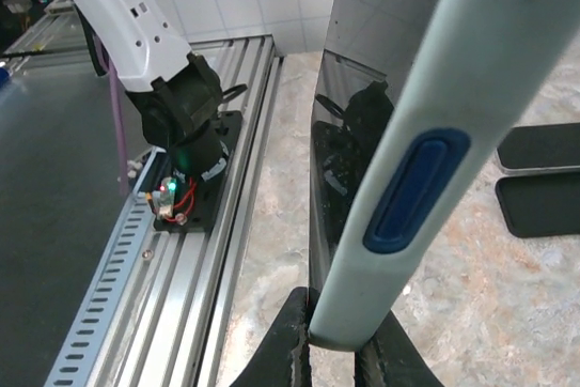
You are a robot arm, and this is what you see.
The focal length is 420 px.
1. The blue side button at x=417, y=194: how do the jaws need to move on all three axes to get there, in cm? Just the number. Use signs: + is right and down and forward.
(0.8, -5.0, -3.2)
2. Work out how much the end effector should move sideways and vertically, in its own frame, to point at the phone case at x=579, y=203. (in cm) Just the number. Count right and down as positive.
(25.0, 15.3)
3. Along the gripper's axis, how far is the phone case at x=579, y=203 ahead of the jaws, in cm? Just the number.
28.9
